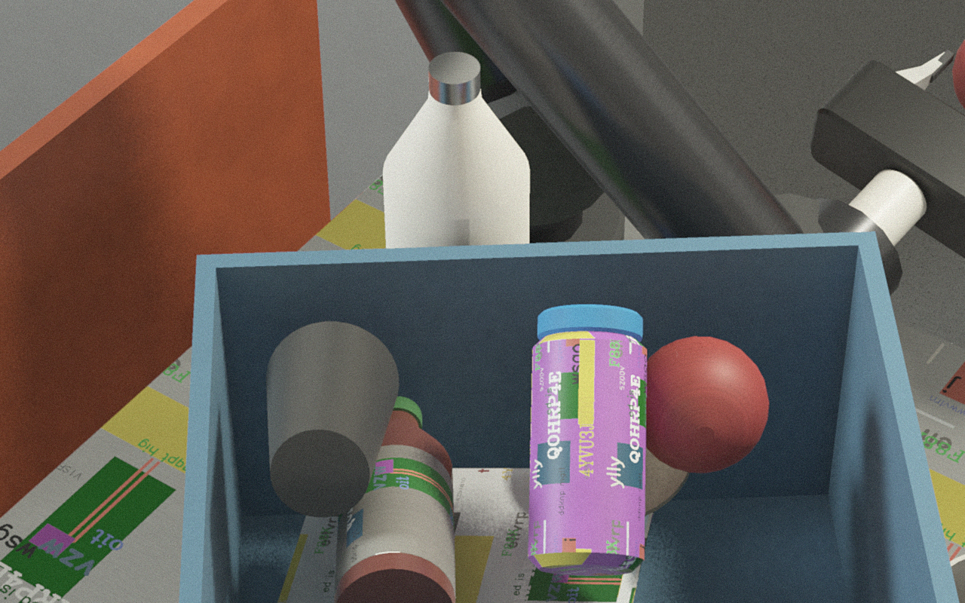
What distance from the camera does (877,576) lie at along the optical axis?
5.014 ft

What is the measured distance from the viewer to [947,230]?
1794mm

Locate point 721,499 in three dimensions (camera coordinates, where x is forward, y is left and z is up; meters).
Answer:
(1.701, -0.154, -0.127)

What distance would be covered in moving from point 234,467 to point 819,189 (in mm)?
1771

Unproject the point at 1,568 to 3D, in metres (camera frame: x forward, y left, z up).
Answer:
(1.667, 0.303, -0.168)

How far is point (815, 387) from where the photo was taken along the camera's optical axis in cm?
163.4

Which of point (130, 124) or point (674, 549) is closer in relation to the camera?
point (674, 549)

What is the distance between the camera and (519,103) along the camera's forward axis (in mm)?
1717

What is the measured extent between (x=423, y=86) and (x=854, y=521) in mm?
1257

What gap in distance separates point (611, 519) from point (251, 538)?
0.33 m

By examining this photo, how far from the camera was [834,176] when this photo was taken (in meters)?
3.32

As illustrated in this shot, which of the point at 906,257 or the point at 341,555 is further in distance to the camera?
the point at 906,257

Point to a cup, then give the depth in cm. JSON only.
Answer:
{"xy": [327, 415], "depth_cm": 142.3}

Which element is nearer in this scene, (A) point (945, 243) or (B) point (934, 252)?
(A) point (945, 243)

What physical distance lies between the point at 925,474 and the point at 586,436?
0.18m

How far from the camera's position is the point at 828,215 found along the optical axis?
5.703 feet

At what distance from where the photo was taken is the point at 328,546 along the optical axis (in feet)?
5.16

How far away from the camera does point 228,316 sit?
5.155 feet
